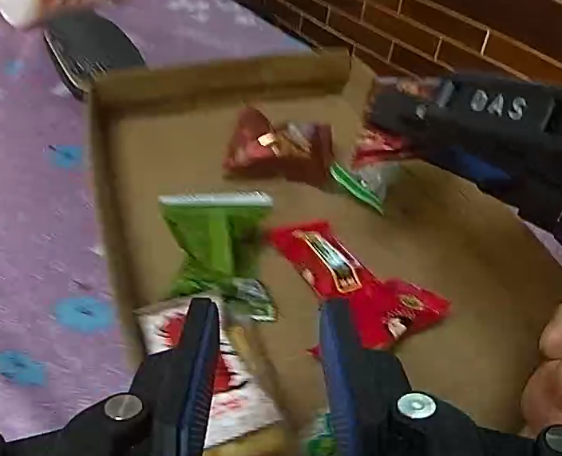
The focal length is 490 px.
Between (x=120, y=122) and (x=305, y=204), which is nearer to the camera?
(x=305, y=204)

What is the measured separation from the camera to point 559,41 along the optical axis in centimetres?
70.6

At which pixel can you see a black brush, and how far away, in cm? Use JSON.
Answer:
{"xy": [94, 51], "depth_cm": 34.5}

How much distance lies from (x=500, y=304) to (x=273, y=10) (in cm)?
118.4

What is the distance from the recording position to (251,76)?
354 millimetres

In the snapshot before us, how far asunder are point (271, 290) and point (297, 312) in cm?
1.7

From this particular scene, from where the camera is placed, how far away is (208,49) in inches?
17.02

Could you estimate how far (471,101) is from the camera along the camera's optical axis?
0.449 ft

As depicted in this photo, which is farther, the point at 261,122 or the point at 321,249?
the point at 261,122

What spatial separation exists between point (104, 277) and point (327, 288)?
112 mm

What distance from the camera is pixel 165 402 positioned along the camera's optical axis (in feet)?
0.27

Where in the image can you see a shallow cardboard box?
(114, 159)

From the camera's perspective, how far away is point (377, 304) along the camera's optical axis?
218 mm

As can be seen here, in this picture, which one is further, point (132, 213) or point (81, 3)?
point (81, 3)

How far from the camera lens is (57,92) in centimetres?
35.3

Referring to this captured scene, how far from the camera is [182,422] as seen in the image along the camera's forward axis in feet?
0.26

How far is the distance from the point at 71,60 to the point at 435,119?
29.6cm

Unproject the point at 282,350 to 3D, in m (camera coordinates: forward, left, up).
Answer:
(0.219, -0.001, -0.056)

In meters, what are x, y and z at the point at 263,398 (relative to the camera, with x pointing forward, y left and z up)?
(0.174, 0.006, -0.063)
